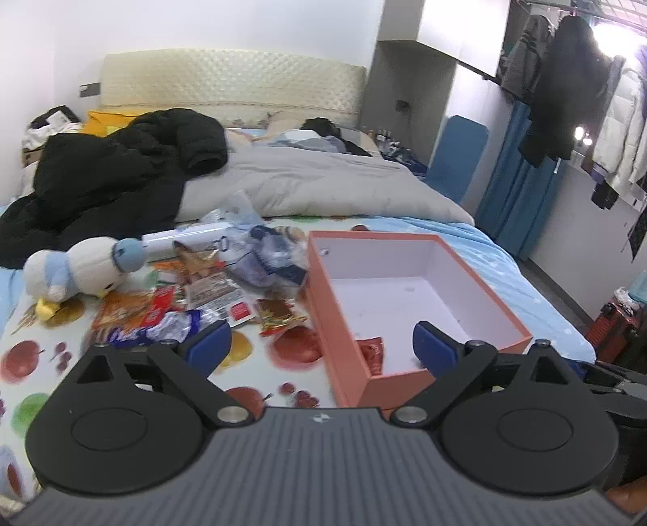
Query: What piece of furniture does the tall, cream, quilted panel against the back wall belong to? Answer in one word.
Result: Bed
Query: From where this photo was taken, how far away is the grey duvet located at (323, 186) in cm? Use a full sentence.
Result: The camera sees the grey duvet located at (323, 186) at a depth of 91.0 cm.
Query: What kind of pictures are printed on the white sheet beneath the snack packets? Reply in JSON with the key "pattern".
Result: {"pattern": "fruit"}
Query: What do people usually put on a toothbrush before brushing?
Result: Toothpaste
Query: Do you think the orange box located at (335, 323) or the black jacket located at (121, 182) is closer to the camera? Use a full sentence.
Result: Looking at the orange box located at (335, 323) and the black jacket located at (121, 182), the camera sits closer to the orange box.
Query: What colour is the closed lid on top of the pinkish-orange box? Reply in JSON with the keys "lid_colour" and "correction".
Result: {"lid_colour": null, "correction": "The box has no closed lid on top; it is open and its pale inside is visible."}
